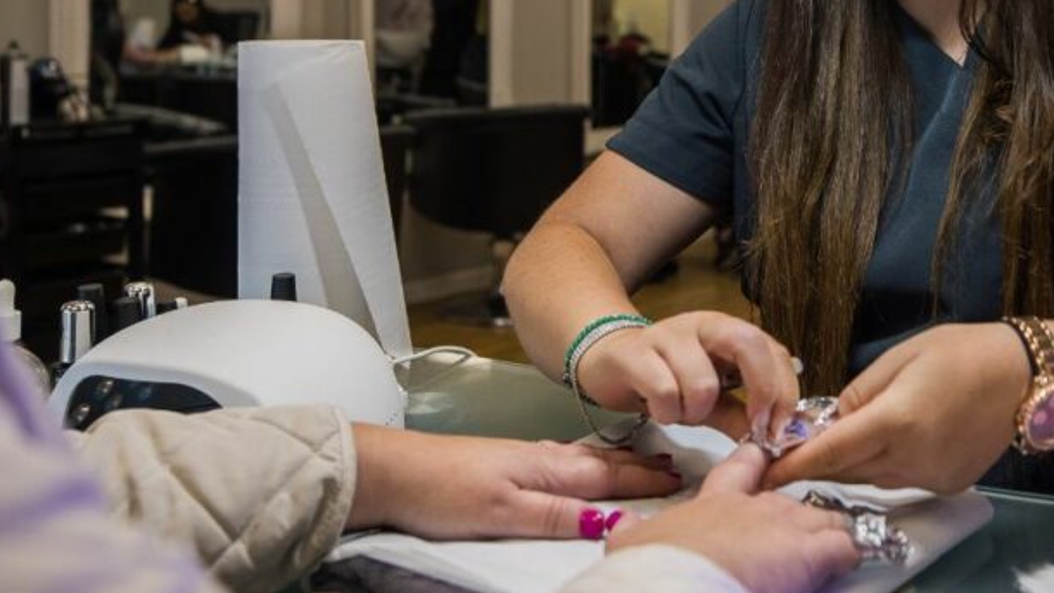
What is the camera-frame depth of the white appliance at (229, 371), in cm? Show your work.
Edges: (52, 388), (403, 388)
Physical span parallel to the image plane ≈ 26.8 cm
Apparent span = 403 − 52 = 351 px
Focal length ≈ 1340 px
Distance from the camera = focal length × physical span ÷ apparent span = 1340 × 26.8 ÷ 351 = 102.3 cm
